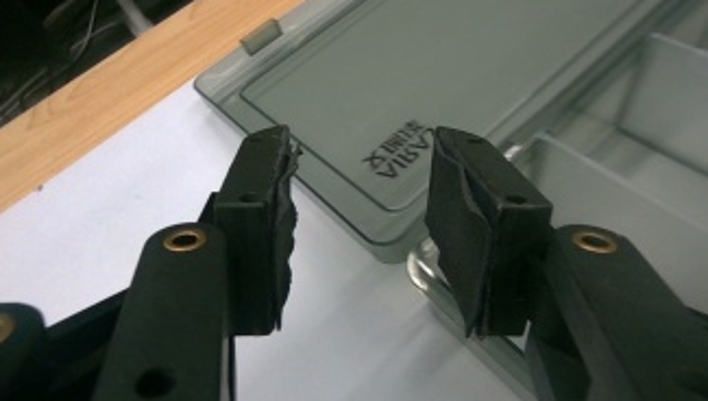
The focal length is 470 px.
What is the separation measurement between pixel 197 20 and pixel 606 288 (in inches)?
11.83

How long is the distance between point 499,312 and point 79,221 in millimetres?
187

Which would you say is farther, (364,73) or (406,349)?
(364,73)

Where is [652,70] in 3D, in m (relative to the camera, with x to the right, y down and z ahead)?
(0.089, -0.039, 0.144)

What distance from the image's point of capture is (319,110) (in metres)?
0.198

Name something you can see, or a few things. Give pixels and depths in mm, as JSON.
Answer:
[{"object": "lid", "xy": [380, 188], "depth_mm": 164}]

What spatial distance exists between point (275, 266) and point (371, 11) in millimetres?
185

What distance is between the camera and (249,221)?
0.252 ft

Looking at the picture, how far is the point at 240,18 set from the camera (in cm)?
29.1

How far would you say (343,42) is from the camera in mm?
222

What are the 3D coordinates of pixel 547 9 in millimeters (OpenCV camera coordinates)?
(84, -83, 206)

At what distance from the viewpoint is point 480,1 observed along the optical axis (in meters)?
0.219

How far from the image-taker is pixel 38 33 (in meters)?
1.221

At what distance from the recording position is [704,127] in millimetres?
145

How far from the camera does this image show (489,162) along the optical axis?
92 millimetres

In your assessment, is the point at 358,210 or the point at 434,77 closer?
the point at 358,210

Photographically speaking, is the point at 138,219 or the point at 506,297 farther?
the point at 138,219

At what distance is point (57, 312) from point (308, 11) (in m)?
0.182
